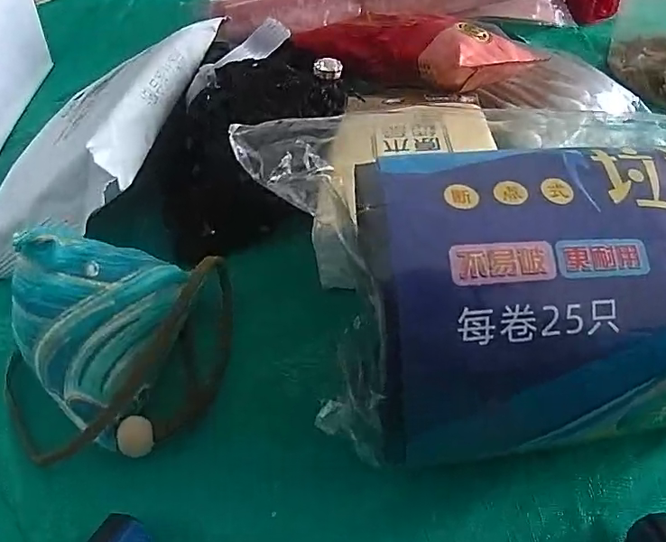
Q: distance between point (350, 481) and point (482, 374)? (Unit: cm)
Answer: Approximately 4.5 centimetres.
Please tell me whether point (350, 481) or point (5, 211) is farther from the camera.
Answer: Point (5, 211).
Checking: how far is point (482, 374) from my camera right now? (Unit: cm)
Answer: Approximately 8.6 centimetres.
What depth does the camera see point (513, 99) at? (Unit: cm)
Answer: Approximately 18.5 centimetres.
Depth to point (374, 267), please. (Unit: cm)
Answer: Approximately 8.7 centimetres.
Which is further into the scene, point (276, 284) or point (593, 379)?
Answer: Point (276, 284).
